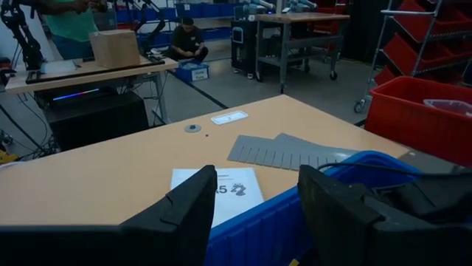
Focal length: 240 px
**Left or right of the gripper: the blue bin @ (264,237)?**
The blue bin @ (264,237)? right.

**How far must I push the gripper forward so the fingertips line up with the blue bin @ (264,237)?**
Something like 23.6 centimeters.

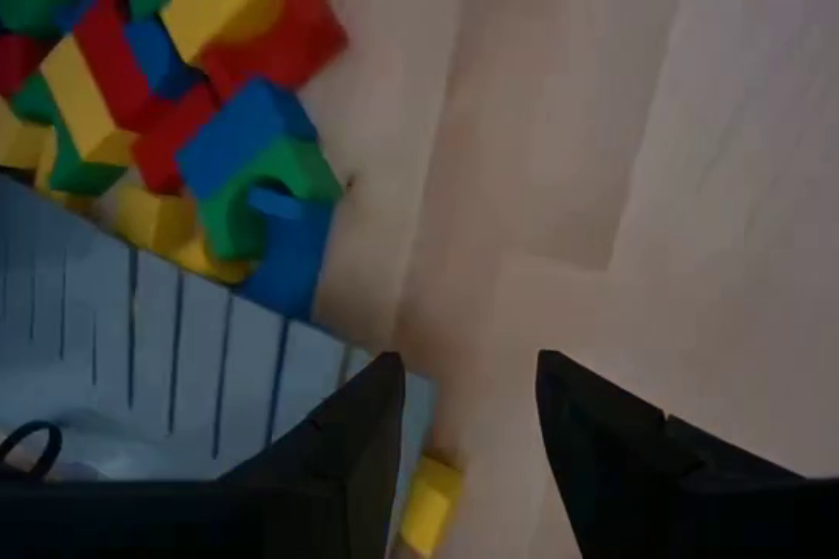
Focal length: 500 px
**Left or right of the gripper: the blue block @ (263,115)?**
The blue block @ (263,115)? left.

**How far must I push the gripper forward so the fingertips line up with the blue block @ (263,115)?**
Something like 13.9 centimeters.

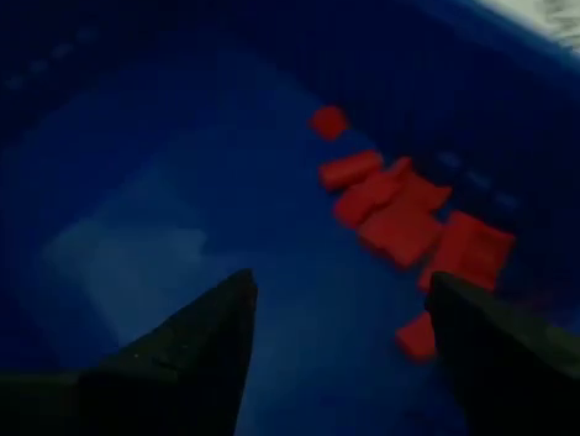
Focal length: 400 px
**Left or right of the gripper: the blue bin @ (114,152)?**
The blue bin @ (114,152)? left.

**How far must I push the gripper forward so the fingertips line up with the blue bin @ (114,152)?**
Something like 36.2 centimeters.

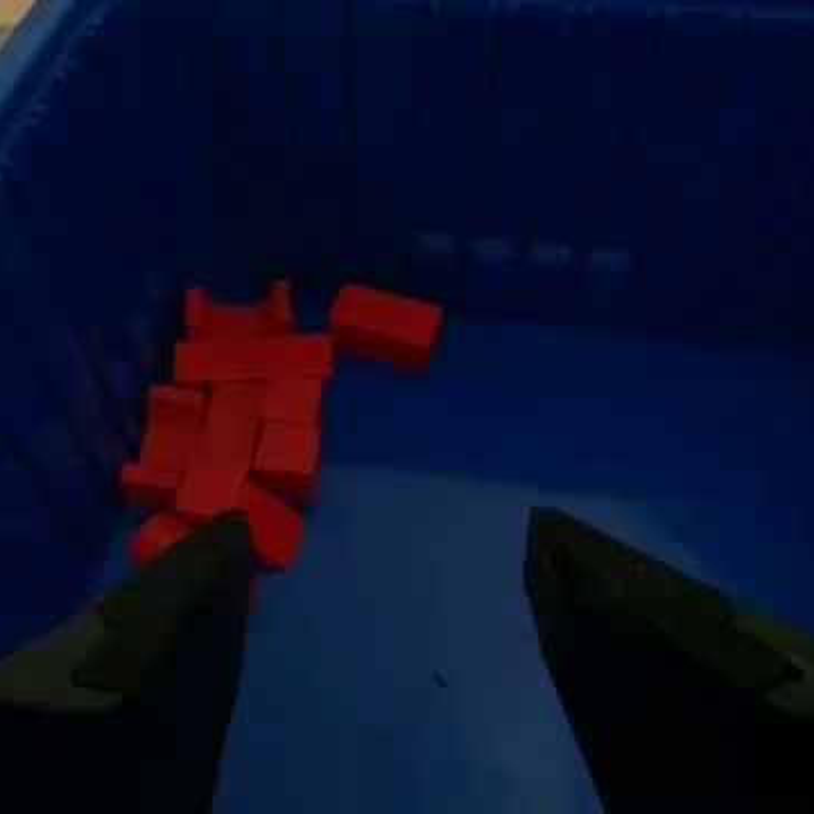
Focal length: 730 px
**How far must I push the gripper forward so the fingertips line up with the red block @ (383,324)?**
Something like 26.5 centimeters.

